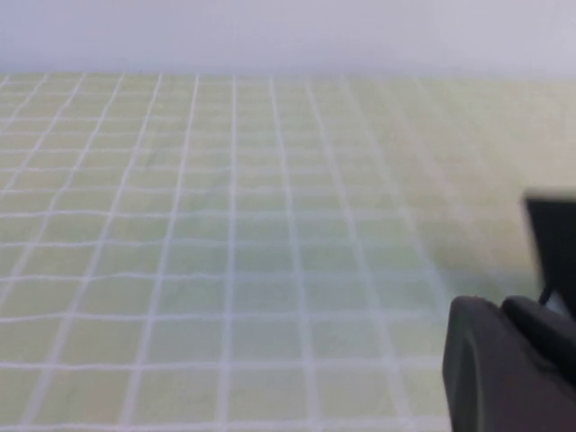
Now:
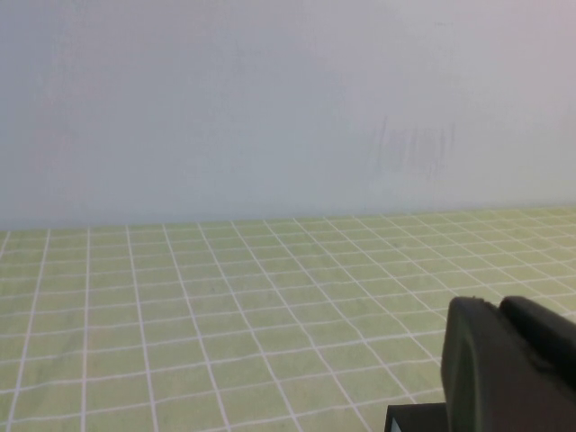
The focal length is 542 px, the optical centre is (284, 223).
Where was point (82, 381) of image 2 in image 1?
[230, 214]
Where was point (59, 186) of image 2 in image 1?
[208, 30]
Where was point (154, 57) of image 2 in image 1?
out of view
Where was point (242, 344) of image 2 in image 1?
[385, 199]
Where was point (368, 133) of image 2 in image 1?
out of view
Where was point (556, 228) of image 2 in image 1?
out of view
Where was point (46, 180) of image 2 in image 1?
[196, 22]
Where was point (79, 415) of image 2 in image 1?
[229, 243]
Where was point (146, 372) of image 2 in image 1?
[289, 213]
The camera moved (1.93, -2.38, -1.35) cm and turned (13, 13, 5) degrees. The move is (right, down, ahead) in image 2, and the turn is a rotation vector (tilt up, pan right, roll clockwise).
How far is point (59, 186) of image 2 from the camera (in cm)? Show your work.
Match in image 1: (208, 30)
Lens distortion: small
With the camera's turn undone = (208, 30) rotated by (-13, -13, -5) degrees = (72, 166)
Disparity in y = 166 - 186 = -20 px
Pixels from centre = 166 - 223 = -57 px
Depth = (focal length * move down - pixels from centre * move ahead) / disparity = (542 * (-2.38) - (-57) * (-1.35)) / (-20) = (-1289.96 - 76.95) / (-20) = -1366.91 / (-20) = 68.3 cm
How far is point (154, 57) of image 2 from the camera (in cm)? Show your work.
Match in image 1: out of view, so can't triangulate
Depth ≈ 66.3 cm
